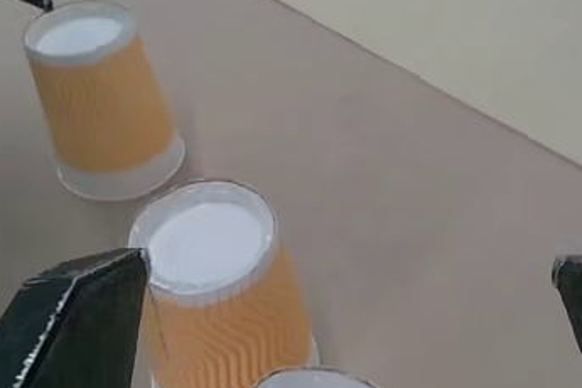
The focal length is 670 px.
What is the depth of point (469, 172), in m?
0.37
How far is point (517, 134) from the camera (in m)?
0.40
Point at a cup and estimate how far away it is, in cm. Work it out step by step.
Position in the image: (118, 145)
Edge pixels: (60, 7), (136, 196)
Apparent span = sqrt((136 - 60)^2 + (196 - 7)^2) = 204 px
Actual span ≈ 10.2 cm
Distance from the camera = focal length * actual span / apparent span = 670 * 10.2 / 204 = 33.5 cm
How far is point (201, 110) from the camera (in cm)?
42.4
